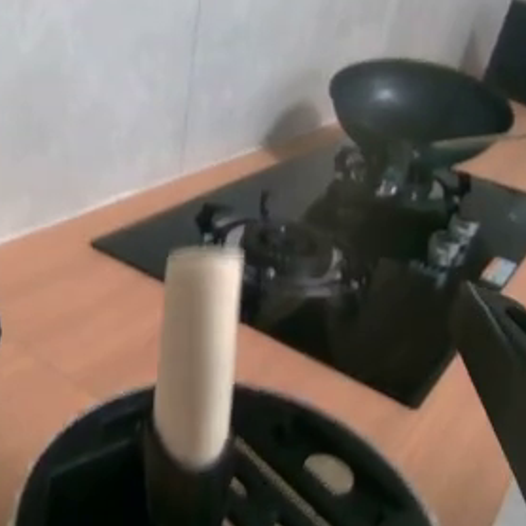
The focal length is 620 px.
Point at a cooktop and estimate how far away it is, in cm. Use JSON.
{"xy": [362, 250], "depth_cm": 74.5}
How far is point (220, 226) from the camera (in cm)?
69.9
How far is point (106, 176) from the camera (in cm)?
81.2
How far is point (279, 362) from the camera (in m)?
0.58
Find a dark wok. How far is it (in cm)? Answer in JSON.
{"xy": [413, 105], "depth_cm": 97.2}
